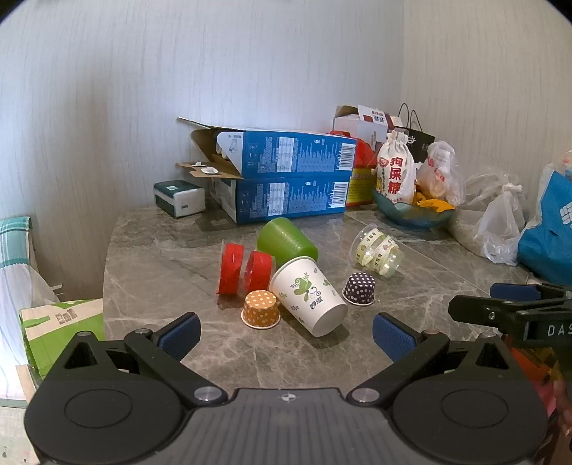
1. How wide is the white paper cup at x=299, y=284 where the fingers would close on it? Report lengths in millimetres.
~55mm
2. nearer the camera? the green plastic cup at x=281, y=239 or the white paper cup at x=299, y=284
The white paper cup
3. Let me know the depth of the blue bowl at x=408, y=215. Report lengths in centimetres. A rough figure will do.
~60cm
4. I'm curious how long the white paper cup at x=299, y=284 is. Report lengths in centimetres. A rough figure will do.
~10cm
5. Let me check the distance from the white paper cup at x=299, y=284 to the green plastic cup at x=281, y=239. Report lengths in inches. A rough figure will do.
~5in
